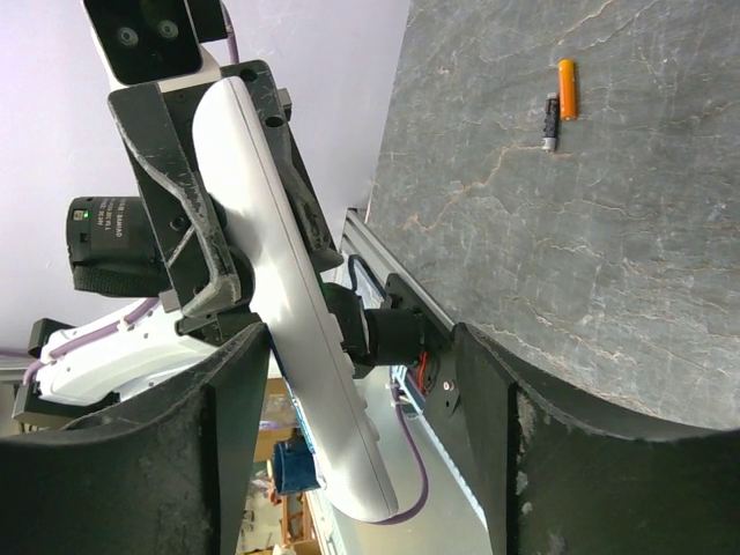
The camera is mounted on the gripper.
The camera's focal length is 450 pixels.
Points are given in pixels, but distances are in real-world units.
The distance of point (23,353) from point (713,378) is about 85 centimeters.
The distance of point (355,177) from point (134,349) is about 45 centimeters.
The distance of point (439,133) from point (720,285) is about 33 centimeters.
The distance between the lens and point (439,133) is 50 centimeters.
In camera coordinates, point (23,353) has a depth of 69 centimeters.
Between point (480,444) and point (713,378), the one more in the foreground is point (480,444).
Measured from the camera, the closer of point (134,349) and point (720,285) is point (720,285).
